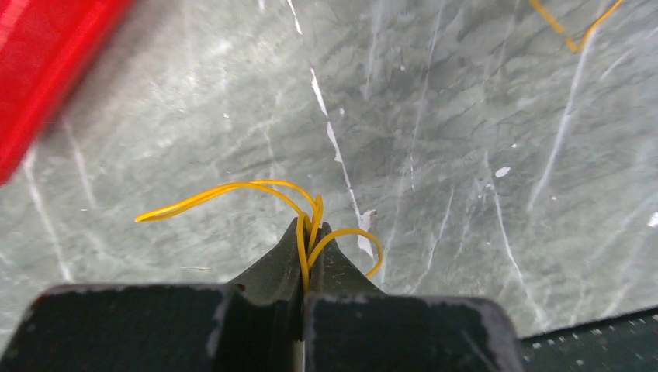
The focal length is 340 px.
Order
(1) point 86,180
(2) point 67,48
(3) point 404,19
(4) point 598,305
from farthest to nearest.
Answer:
1. (4) point 598,305
2. (1) point 86,180
3. (3) point 404,19
4. (2) point 67,48

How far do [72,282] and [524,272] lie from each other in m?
0.29

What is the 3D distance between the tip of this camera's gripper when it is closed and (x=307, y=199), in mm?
42

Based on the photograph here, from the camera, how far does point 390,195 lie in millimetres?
191

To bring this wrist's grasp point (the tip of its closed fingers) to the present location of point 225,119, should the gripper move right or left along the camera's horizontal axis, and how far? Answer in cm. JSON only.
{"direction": "left", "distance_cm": 4.7}

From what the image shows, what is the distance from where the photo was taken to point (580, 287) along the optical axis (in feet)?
0.72

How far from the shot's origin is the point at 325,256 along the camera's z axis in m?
0.10

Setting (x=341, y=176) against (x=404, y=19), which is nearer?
(x=404, y=19)

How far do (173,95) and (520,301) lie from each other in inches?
9.77

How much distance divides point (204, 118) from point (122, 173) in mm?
58

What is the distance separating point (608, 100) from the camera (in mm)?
173

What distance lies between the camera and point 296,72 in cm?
16.4

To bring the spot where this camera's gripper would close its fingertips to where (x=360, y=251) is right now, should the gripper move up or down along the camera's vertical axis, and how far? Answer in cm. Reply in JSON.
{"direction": "down", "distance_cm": 2.1}

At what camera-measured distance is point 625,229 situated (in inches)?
8.02

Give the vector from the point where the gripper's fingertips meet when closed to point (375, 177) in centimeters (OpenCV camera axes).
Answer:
(3.2, -2.3, 3.7)

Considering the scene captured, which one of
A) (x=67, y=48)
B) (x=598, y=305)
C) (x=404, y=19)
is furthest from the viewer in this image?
(x=598, y=305)

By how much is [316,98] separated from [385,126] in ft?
0.13

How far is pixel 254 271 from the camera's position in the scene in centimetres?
8.8

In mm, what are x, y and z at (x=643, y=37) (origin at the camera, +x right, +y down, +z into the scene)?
(153, -73, 161)

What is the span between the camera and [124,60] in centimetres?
16.0

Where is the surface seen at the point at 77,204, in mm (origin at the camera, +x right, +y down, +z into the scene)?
(-143, 10, 189)

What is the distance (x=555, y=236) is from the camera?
8.07 inches

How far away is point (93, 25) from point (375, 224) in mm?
161

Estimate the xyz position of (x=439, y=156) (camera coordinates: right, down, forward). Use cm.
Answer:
(6.1, -1.7, 18.3)

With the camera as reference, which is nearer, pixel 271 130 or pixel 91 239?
pixel 271 130

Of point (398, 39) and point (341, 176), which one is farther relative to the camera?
point (341, 176)

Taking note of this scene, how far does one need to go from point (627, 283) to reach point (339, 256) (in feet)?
0.77
